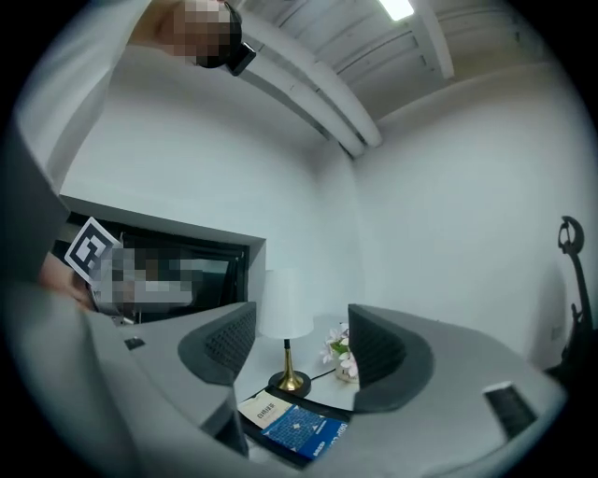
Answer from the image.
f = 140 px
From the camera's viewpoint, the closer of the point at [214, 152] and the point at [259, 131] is the point at [214, 152].
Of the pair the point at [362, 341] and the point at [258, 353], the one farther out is the point at [258, 353].
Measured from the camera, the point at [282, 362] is 44 centimeters away.
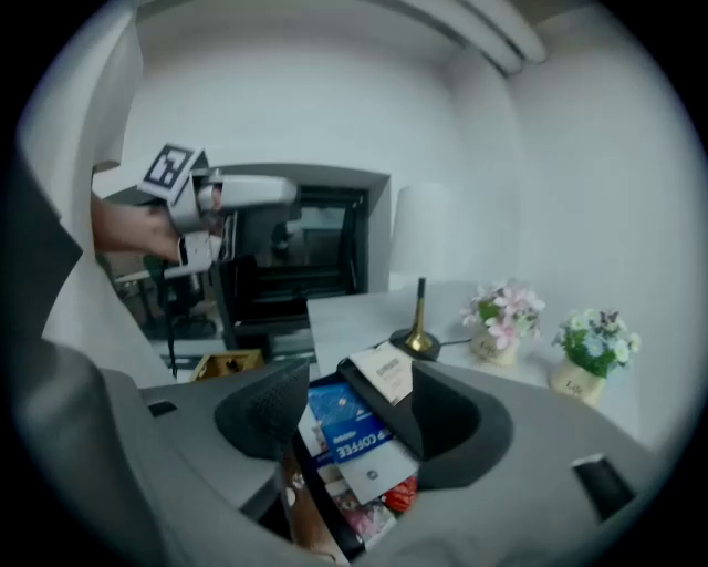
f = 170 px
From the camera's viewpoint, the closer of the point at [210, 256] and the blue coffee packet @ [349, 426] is the point at [210, 256].
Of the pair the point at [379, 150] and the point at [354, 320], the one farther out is the point at [379, 150].
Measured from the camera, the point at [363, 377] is 23 centimeters away.
